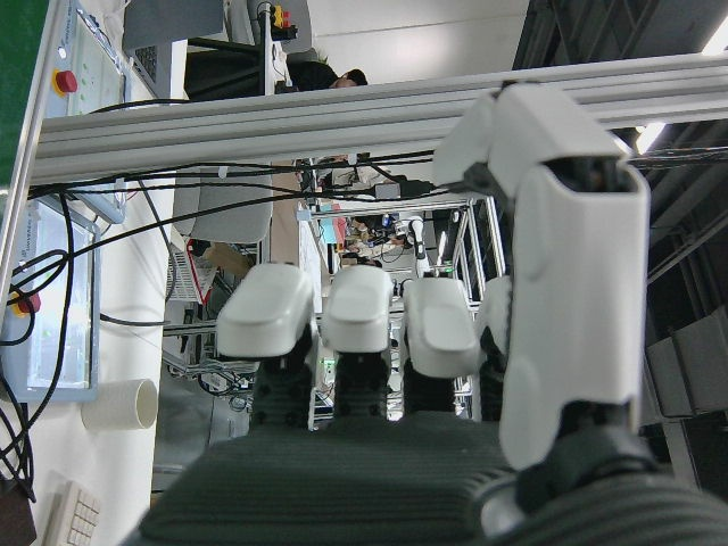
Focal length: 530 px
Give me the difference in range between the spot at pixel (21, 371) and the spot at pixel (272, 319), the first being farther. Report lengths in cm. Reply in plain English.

By about 55.2cm.

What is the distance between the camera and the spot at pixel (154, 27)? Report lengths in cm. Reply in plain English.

109.8cm or so.

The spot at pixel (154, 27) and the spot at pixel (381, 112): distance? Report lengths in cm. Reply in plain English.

About 83.4cm, straight-line.

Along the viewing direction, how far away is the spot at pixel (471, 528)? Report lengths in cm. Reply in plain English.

It's 11.2cm away.

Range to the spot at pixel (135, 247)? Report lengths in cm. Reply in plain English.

Close to 110.8cm.

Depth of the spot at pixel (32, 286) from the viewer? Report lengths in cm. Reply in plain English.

Maybe 68.7cm.

